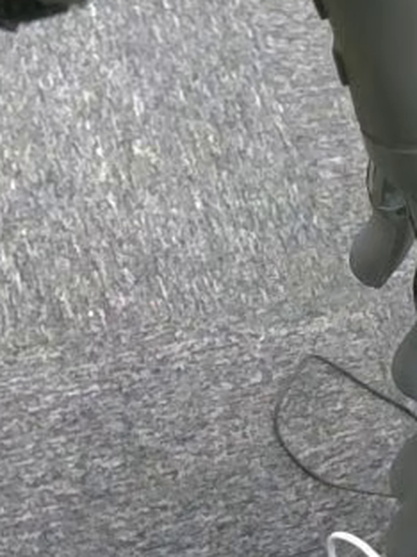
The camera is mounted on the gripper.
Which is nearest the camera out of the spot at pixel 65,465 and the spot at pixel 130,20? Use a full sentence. When the spot at pixel 65,465 and the spot at pixel 130,20 are compared by distance to the camera, the closer is the spot at pixel 65,465.
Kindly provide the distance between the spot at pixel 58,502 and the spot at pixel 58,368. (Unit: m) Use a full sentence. A straight line from the spot at pixel 58,502 to the spot at pixel 58,368 would be 0.133 m long.
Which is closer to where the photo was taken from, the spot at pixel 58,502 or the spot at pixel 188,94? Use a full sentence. Looking at the spot at pixel 58,502 and the spot at pixel 188,94, the camera sits closer to the spot at pixel 58,502.
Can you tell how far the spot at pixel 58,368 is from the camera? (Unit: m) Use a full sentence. Relative to the camera, the spot at pixel 58,368 sits at a depth of 0.778 m.
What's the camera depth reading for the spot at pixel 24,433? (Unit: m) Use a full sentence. From the viewpoint of this photo, the spot at pixel 24,433 is 0.748 m away.
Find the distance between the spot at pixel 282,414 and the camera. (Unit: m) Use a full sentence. From the look of it, the spot at pixel 282,414 is 0.829 m from the camera.
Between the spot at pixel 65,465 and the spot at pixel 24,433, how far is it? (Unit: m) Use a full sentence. From the spot at pixel 24,433 to the spot at pixel 65,465 it is 0.051 m.
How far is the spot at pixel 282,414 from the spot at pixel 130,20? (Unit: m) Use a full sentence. The distance separating the spot at pixel 282,414 and the spot at pixel 130,20 is roughly 0.500 m.
